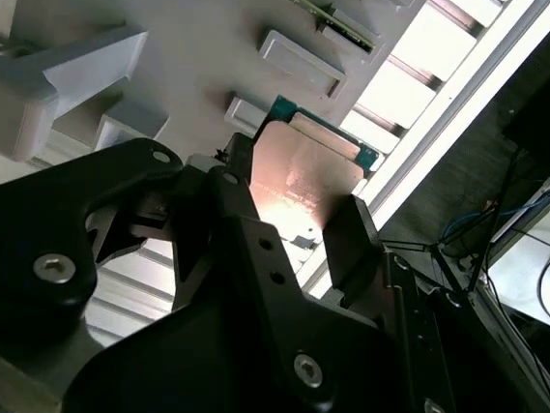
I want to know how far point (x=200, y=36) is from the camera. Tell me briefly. 0.244 meters.
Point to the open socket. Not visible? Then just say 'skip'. skip
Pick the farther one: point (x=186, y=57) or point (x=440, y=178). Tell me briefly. My answer is point (x=440, y=178).
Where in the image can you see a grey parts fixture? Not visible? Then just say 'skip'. (x=194, y=45)
